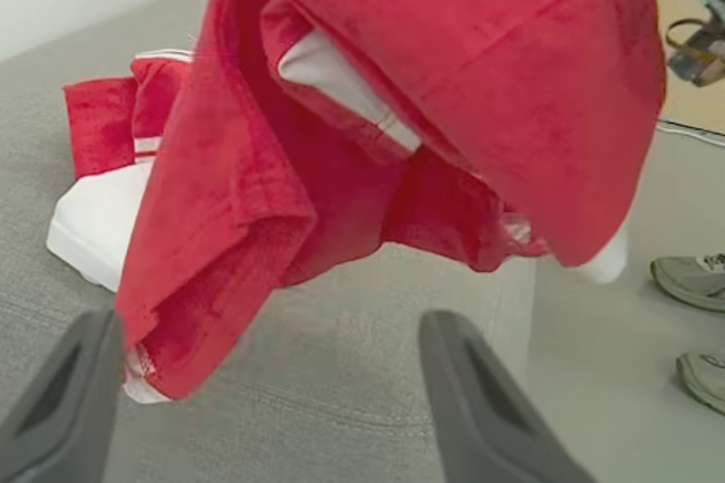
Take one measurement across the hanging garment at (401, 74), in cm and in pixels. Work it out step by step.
True size ≈ 14.3 cm
Endpoints: (202, 25), (652, 136)
Apparent size = √((652 − 202)² + (136 − 25)²) = 463 px
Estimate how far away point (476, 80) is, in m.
0.194
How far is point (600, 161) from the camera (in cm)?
20.4
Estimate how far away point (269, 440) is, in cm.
39.5
